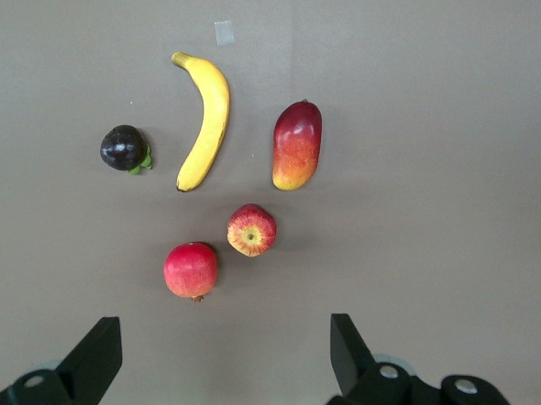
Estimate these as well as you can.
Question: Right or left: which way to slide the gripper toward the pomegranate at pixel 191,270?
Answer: That's left.

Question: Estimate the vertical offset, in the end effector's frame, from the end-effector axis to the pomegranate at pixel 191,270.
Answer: You'd move 7.6 cm down.

